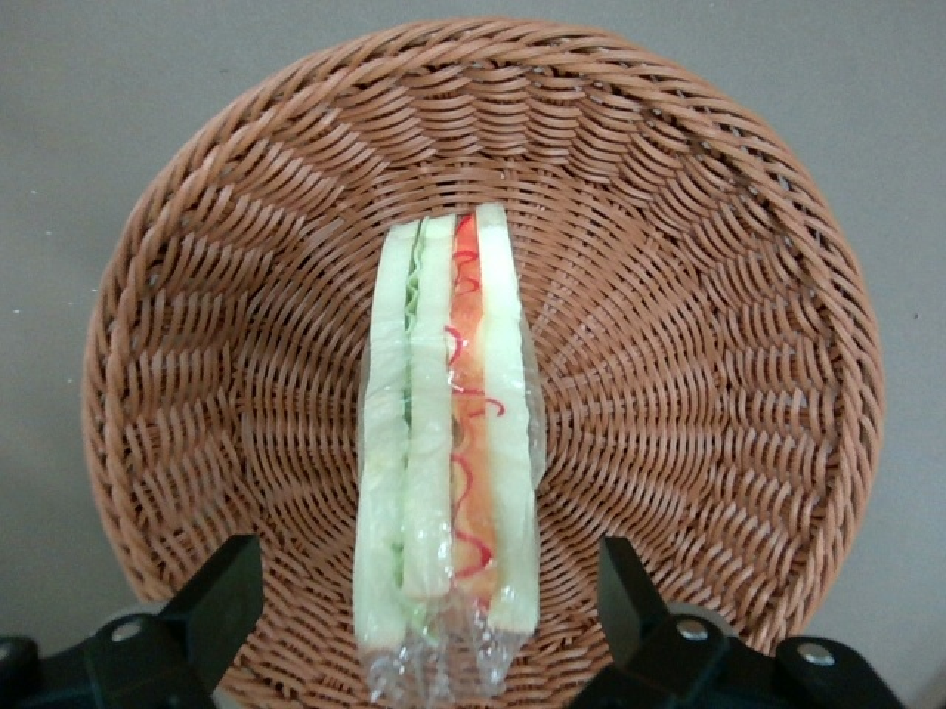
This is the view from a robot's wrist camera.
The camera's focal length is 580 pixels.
Query: How far is the wrapped sandwich at column 444, row 466 from where the picture was taken in meters?
Result: 0.156 metres, roughly.
Query: I need to point straight at the wrapped sandwich at column 444, row 466. How much left/right, how much up/down in meters?
Result: 0.003 metres to the right and 0.025 metres up to line up with the wrapped sandwich at column 444, row 466.
